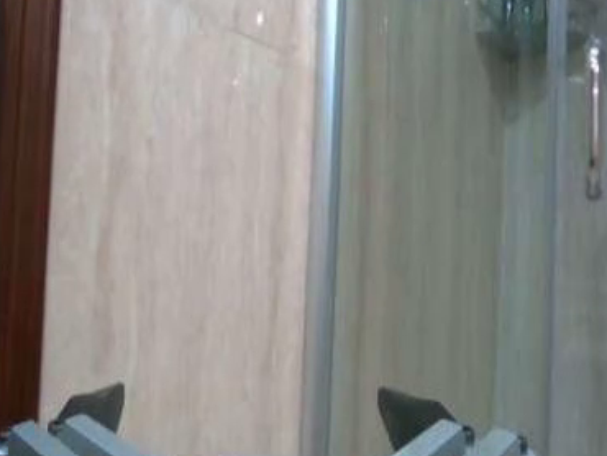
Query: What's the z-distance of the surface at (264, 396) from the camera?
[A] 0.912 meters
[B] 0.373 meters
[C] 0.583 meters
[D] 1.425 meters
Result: A
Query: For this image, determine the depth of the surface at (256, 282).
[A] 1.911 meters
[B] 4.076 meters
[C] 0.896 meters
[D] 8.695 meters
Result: C
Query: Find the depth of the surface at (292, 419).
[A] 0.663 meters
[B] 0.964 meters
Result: B
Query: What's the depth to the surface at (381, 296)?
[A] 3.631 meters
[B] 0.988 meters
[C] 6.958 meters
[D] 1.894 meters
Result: B
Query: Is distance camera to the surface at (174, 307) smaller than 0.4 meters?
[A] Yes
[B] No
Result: B
